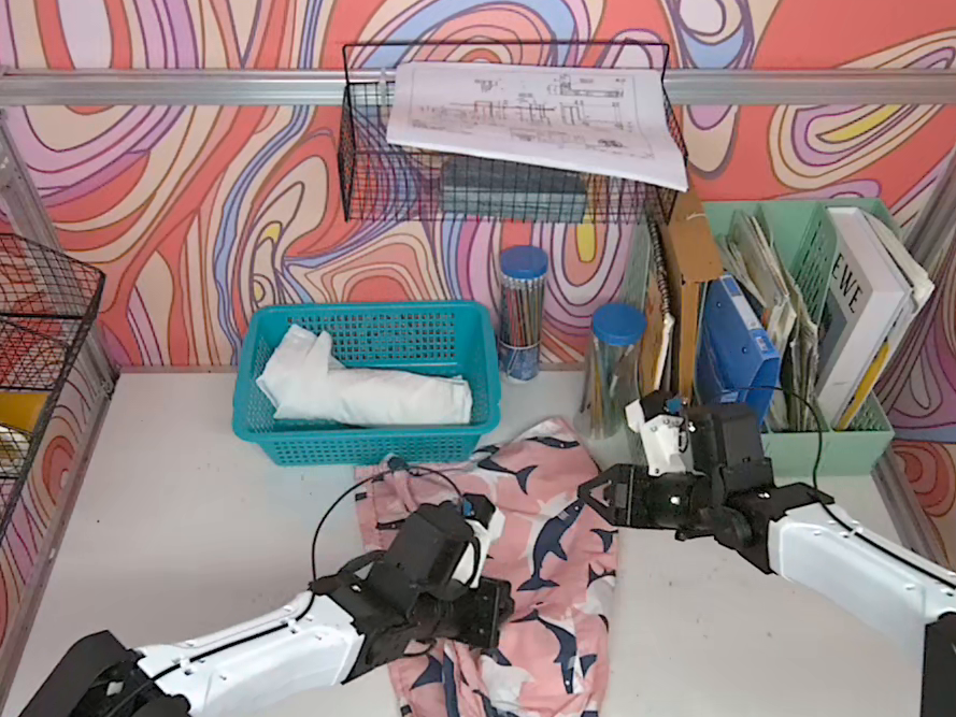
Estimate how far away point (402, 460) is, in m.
1.071
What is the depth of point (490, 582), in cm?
77.1
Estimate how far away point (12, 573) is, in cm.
101.7
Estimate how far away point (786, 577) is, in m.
0.650
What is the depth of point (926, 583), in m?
0.531
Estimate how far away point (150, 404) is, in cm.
124.8
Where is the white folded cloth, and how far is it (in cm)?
(302, 378), 111.7 cm
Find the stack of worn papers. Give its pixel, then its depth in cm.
(799, 397), 102.0 cm
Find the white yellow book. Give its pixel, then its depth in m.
(879, 286), 0.944 m
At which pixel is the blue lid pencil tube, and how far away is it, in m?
(524, 288), 1.093 m
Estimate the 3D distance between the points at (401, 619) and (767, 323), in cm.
61.3
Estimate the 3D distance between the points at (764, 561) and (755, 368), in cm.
34.7
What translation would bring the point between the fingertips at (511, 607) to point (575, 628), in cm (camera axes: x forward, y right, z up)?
4.1, 7.7, -3.2
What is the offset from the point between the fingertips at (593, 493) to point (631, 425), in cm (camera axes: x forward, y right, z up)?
-5.9, 3.1, 7.9
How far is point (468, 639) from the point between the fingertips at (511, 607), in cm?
10.5
